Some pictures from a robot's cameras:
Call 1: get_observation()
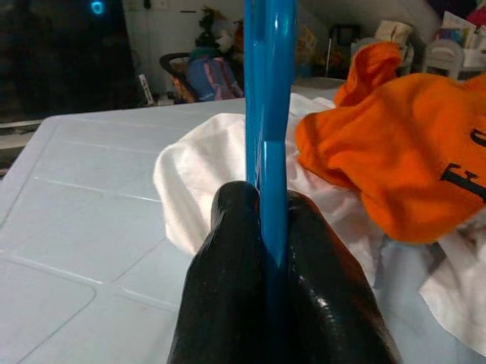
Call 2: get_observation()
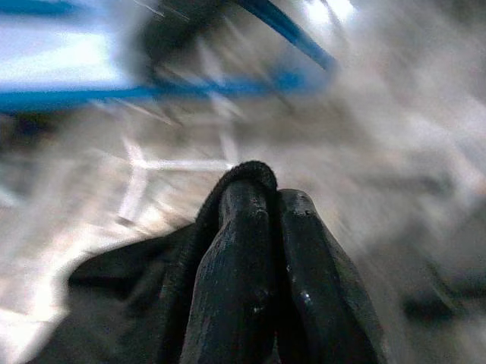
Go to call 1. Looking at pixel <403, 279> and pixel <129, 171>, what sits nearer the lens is pixel <403, 279>.
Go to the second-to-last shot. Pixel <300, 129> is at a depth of 236mm.
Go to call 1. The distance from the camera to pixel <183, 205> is 210mm.
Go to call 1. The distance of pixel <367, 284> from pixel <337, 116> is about 177mm.
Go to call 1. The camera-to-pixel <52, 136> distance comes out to 470mm.
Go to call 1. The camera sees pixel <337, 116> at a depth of 221mm.
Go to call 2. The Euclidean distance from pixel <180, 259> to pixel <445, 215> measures 878mm.
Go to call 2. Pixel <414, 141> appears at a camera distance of 877mm.
